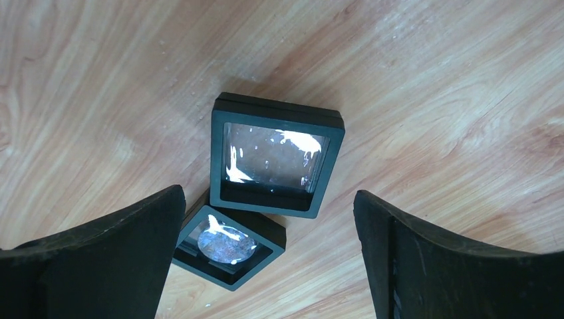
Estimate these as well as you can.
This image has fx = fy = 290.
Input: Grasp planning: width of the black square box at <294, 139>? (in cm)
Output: ~6.8 centimeters
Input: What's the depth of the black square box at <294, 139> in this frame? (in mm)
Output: ~156 millimeters
